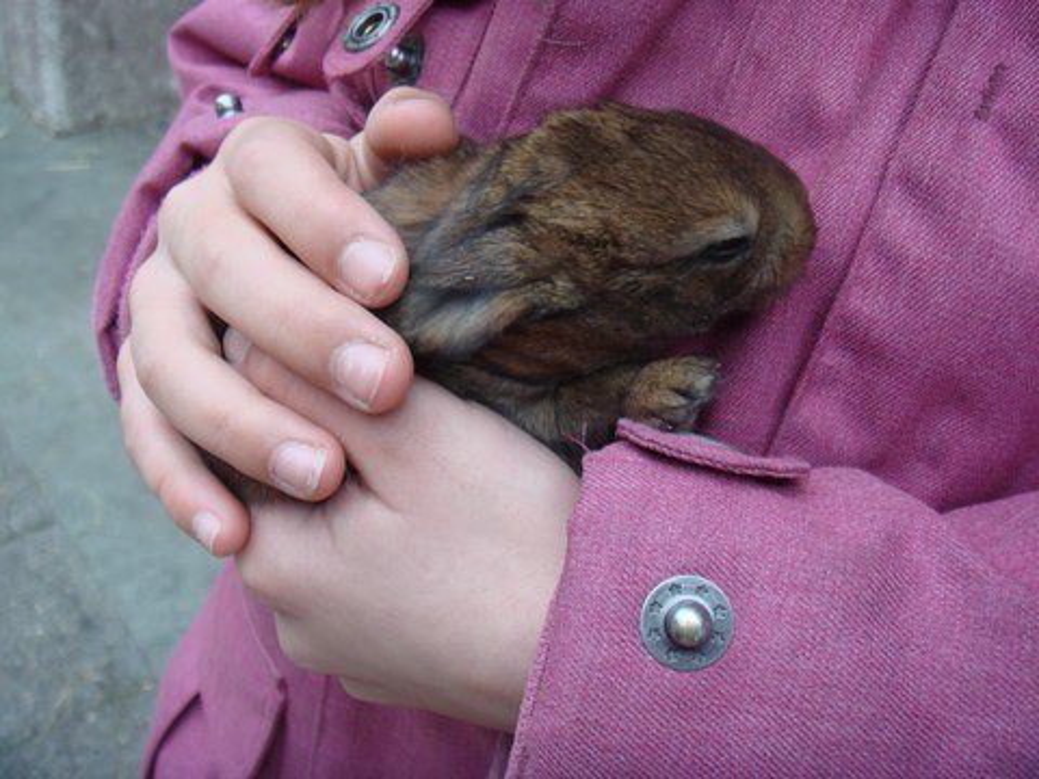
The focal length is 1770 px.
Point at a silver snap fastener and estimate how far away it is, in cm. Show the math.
Pixel: (687, 624)
Edges: (687, 576), (687, 669)
Size in the image = 669 − 576 = 93 px
True size ≈ 1.4 cm
Depth = focal length × true size ÷ size in the image = 1770 × 1.4 ÷ 93 = 26.6 cm
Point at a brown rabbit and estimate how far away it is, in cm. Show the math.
Pixel: (589, 267)
Edges: (386, 319), (806, 206)
Size in the image = √((806 − 386)² + (319 − 206)²) = 435 px
True size ≈ 7.8 cm
Depth = focal length × true size ÷ size in the image = 1770 × 7.8 ÷ 435 = 31.7 cm
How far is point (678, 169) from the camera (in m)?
0.310
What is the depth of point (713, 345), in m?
0.329
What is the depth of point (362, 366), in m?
0.290
